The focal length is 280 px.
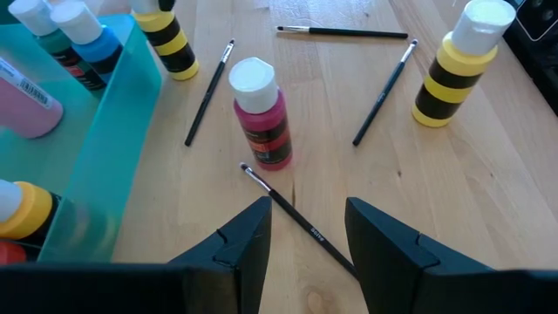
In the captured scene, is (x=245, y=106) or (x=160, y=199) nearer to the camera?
(x=245, y=106)

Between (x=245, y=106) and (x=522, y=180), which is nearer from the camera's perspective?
(x=245, y=106)

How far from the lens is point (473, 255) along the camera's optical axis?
0.20 m

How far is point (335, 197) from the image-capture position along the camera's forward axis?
0.23 meters

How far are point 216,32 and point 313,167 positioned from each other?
21.4 centimetres

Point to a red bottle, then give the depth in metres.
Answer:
[264, 118], 0.179 metres

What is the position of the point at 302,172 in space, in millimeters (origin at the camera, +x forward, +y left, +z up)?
(240, -17, -11)

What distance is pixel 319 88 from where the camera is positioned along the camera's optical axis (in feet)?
0.92

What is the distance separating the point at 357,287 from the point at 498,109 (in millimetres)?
200

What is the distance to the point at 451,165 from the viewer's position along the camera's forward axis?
0.748ft

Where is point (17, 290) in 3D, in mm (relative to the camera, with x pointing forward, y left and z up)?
(35, 33, -17)

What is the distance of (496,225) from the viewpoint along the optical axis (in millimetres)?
203

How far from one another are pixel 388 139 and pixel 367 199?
6.0 cm

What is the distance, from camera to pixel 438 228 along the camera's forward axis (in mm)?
207

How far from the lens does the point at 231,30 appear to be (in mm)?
335

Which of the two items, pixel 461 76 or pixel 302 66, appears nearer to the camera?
pixel 461 76

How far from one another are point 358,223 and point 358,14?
0.31 m

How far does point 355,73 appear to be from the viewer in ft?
0.93
